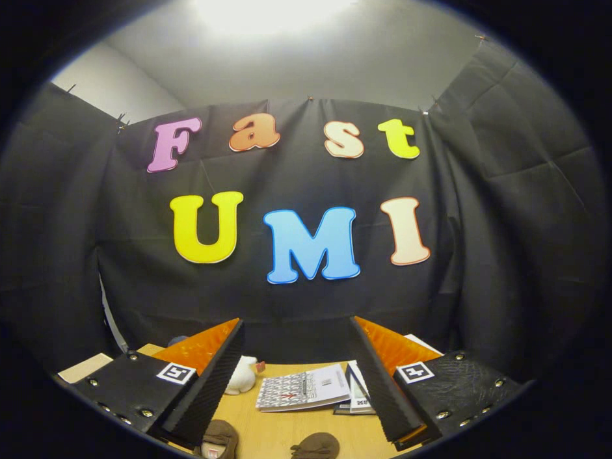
Which sits in front relative to the camera, the surface at (419, 287) or the small white toy? Looking at the surface at (419, 287) and the small white toy, what sits nearer the lens is the small white toy.
